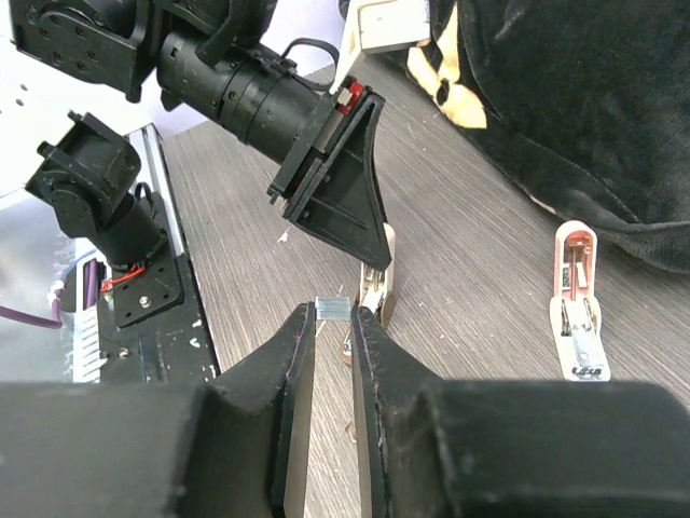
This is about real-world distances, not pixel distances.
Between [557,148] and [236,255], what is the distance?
315 millimetres

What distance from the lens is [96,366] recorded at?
389 mm

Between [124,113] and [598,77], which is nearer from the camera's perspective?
[598,77]

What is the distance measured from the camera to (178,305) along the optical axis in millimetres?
415

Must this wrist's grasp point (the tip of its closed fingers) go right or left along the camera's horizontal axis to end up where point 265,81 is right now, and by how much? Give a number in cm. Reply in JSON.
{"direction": "left", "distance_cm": 4.5}

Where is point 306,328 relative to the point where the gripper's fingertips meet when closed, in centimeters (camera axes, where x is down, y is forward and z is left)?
(0.0, -3.1, 0.7)

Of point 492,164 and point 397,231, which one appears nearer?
point 397,231

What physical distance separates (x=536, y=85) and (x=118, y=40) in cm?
31.1

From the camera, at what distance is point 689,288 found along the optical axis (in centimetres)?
30.5

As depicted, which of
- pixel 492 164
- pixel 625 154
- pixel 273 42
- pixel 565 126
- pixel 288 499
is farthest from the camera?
pixel 273 42

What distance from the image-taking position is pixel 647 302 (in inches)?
12.05

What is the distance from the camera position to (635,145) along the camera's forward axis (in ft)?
0.932

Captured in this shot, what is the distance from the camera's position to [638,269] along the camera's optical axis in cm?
32.3

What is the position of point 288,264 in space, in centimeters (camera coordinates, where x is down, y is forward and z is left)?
(0.1, 41.7, 5.0)

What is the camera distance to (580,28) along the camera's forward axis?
312 millimetres

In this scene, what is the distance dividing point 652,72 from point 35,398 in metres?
0.362

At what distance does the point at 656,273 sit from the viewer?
31.8 centimetres

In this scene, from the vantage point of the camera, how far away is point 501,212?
39.5cm

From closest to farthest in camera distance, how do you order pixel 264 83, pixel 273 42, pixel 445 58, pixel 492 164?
pixel 264 83 < pixel 492 164 < pixel 445 58 < pixel 273 42

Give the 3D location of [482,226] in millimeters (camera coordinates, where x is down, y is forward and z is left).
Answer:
(-35, 389, -132)

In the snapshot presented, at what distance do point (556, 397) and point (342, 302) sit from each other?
0.115 m

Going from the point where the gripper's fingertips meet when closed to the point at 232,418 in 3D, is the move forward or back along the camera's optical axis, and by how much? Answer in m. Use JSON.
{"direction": "back", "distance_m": 0.106}

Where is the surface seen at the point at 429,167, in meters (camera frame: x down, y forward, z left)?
(-0.104, 0.457, -0.098)

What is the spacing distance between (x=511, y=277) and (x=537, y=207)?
0.085 metres

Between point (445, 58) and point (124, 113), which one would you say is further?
point (124, 113)

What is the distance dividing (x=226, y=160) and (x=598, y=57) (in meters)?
0.429

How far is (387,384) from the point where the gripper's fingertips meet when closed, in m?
0.072
